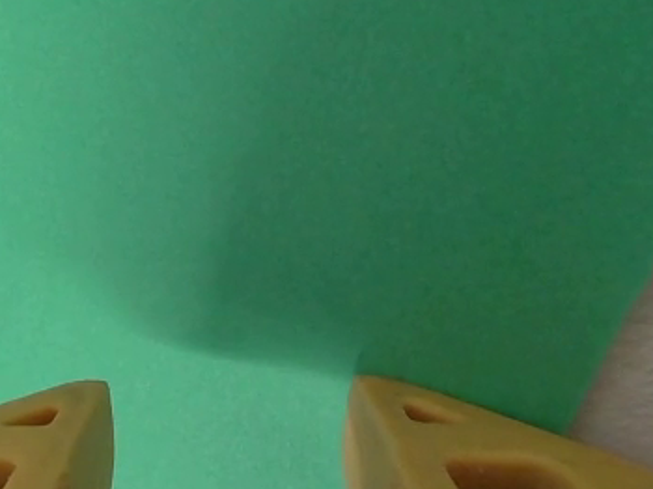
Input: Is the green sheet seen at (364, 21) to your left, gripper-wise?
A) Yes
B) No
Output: B
